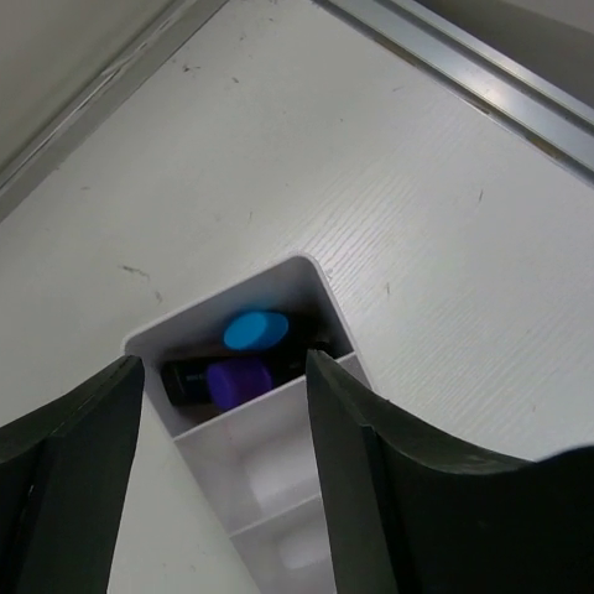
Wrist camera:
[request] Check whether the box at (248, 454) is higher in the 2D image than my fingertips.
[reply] No.
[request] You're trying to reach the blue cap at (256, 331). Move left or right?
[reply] I'm going with right.
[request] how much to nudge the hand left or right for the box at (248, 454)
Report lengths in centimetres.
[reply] Should be 1.0 centimetres to the right.
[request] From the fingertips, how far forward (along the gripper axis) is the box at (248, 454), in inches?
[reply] That'd be 1.9 inches.
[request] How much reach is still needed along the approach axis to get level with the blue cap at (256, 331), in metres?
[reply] That'd be 0.059 metres.
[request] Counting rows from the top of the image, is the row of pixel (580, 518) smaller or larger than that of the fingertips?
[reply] The row number is larger for pixel (580, 518).
